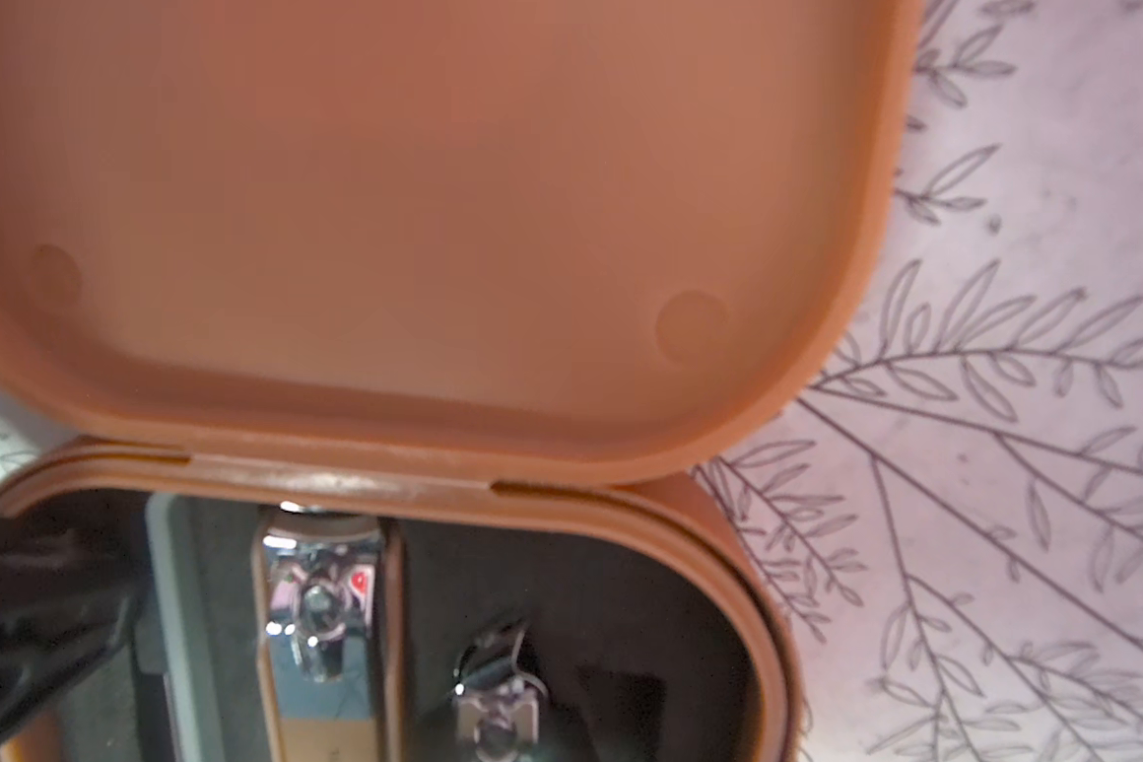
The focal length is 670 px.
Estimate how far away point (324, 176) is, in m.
0.079
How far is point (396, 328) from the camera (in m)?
0.081
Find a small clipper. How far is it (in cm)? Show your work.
Location: (327, 556)
Edges: (269, 736), (394, 732)
Apparent span = sqrt((394 - 269)^2 + (736 - 732)^2) = 125 px
Actual span: about 1.7 cm
Depth = focal length * actual span / apparent span = 670 * 1.7 / 125 = 9.1 cm
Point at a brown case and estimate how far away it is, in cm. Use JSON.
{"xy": [386, 125], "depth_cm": 7.7}
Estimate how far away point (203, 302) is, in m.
0.082
